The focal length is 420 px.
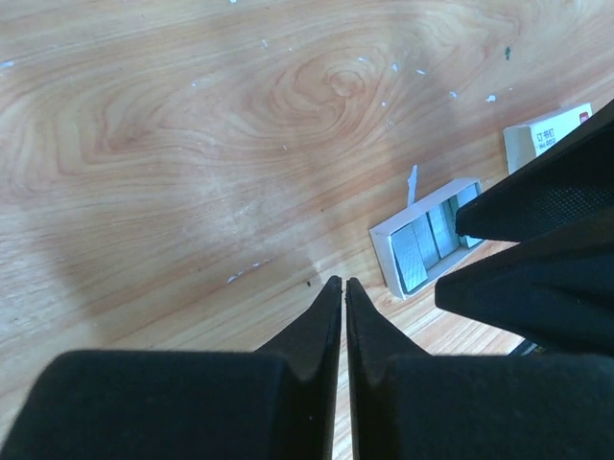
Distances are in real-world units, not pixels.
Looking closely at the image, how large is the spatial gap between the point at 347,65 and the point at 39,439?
15.2cm

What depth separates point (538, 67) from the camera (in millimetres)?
209

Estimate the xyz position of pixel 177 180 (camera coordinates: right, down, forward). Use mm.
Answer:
(-40, -16, 135)

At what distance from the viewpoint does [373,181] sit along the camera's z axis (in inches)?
6.65

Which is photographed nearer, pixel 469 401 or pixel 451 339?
pixel 469 401

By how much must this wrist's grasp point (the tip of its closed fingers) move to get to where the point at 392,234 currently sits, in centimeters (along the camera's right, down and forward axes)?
(2.1, -1.8, 1.3)

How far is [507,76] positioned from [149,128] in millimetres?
170

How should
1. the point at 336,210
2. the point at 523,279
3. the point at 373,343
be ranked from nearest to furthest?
the point at 373,343, the point at 523,279, the point at 336,210

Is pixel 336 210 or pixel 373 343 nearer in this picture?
pixel 373 343

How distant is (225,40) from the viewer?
13.7cm

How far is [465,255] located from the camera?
18.0cm

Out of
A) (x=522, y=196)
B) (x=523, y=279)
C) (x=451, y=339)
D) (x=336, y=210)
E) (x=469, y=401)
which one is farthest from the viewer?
(x=451, y=339)

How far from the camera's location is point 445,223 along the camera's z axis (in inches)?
7.06

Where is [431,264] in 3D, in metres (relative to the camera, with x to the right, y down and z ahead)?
(0.055, 0.016, 0.180)

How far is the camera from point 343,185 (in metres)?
0.163

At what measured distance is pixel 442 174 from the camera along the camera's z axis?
0.609 feet

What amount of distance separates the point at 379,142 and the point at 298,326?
0.317 ft

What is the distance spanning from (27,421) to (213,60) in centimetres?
12.4

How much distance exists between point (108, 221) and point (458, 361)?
119 millimetres

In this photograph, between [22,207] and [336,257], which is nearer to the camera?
[22,207]

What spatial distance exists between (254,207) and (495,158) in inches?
5.05

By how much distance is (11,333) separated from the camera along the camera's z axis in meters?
0.120

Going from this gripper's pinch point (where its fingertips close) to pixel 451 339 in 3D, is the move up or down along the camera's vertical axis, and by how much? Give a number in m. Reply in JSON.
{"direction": "down", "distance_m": 0.035}

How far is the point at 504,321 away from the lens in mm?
127

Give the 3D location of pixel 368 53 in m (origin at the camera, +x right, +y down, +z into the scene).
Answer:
(0.024, -0.069, 0.161)

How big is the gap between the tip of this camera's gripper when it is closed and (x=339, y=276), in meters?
0.013

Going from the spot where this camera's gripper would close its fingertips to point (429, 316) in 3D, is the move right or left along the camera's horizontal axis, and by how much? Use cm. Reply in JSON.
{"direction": "right", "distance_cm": 4.5}
